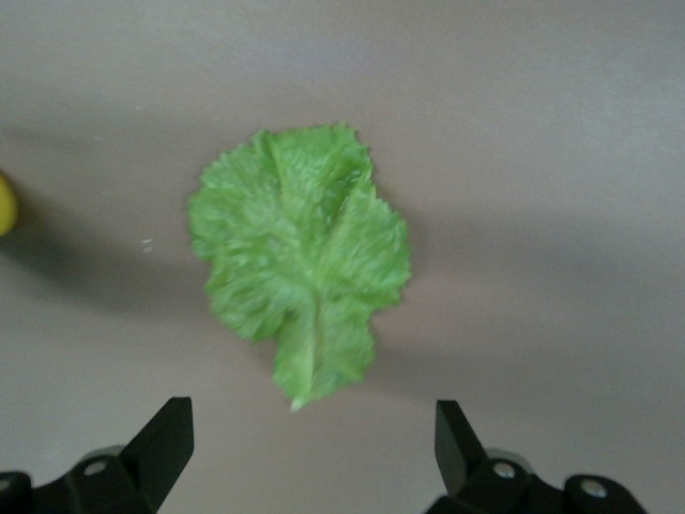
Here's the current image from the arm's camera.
Query: Compared to the leaf at pixel (293, 230), is the yellow bottle at pixel (8, 200) more to the left or to the right in this photo?
Result: Left
Query: Should the gripper go down or up in the frame to narrow its gap to the yellow bottle at pixel (8, 200)?
Result: Up
